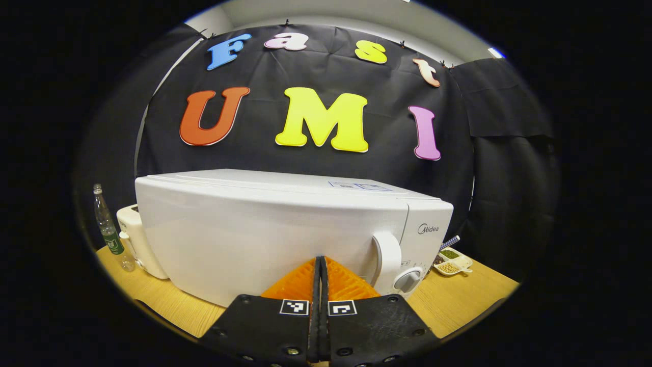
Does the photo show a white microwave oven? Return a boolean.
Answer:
true
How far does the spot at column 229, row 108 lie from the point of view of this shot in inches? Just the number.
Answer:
18.9
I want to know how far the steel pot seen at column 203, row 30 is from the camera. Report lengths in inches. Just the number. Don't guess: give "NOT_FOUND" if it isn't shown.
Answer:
NOT_FOUND
